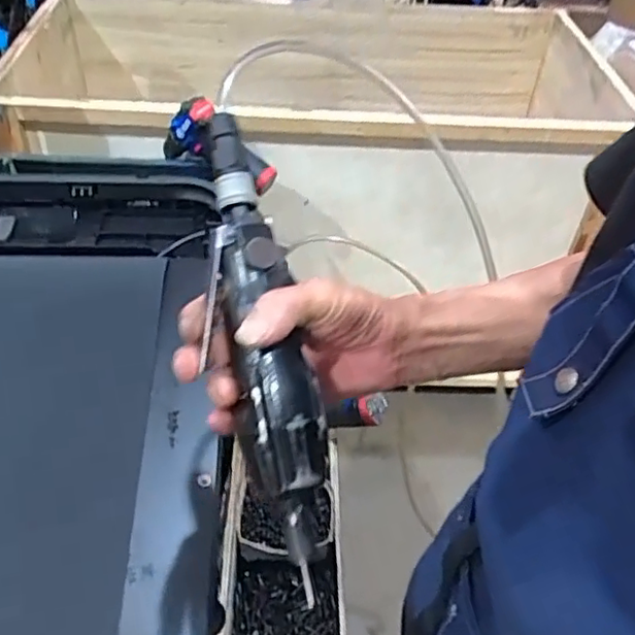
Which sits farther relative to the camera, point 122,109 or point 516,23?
point 516,23

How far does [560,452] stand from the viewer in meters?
0.345

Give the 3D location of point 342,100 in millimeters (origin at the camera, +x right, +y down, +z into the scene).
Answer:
(70, -603, 1792)

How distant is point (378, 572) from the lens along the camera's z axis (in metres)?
1.404

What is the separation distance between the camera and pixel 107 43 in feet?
5.343

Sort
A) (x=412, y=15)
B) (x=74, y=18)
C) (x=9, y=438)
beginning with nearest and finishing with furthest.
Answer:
(x=9, y=438) → (x=74, y=18) → (x=412, y=15)

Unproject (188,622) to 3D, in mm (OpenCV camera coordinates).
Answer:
(-91, 215, 456)

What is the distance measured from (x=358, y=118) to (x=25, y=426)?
32.74 inches

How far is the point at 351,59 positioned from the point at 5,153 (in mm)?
932

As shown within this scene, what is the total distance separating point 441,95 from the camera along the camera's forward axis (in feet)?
5.692

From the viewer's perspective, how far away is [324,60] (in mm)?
1682

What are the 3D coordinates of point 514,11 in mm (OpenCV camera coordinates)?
(512, -793, 1673)

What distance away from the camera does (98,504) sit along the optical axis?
2.129ft

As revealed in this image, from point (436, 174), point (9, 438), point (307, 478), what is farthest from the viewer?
point (436, 174)

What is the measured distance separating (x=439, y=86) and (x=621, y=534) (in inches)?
63.77

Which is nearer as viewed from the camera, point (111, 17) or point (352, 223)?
point (352, 223)

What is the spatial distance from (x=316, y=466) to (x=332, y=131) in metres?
0.953

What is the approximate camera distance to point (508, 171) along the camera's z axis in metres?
1.268

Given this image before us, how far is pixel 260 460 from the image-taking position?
1.201ft

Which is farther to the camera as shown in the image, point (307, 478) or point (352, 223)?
point (352, 223)

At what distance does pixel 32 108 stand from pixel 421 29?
103.0 centimetres

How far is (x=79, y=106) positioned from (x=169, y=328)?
26.59 inches

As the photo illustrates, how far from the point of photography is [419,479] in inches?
64.70
